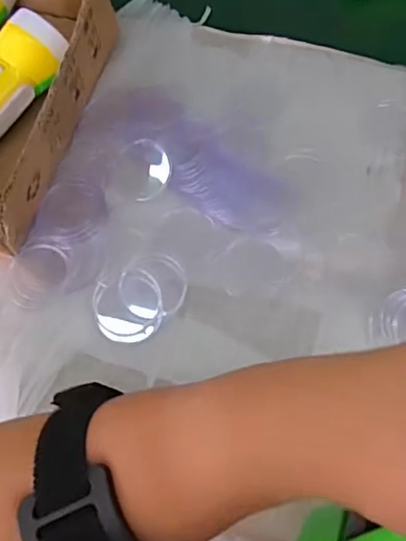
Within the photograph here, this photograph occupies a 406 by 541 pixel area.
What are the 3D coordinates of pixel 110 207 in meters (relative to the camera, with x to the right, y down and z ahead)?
(-0.064, -0.044, 0.398)

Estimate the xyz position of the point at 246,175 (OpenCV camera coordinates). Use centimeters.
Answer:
(3.0, -6.7, 39.8)

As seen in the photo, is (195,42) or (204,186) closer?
(204,186)

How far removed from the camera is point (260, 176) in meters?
0.398

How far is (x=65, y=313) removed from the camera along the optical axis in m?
0.383

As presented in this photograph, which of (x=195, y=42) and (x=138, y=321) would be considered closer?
(x=138, y=321)

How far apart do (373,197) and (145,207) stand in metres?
0.158

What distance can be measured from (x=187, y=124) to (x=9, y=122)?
125mm

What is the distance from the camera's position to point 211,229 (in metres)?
0.391

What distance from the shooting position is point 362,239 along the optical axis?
387 millimetres

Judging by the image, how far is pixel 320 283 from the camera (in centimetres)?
38.0

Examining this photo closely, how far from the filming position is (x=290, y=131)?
0.408 m

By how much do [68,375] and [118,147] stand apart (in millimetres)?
161

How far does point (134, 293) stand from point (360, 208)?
16.4 cm

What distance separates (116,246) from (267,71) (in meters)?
0.176

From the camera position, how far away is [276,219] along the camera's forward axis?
0.391 metres

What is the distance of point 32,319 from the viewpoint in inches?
15.12

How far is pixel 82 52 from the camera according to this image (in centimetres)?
38.0

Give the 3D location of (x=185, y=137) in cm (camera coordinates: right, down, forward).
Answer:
(-1.3, -9.6, 40.7)

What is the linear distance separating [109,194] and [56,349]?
10.9cm
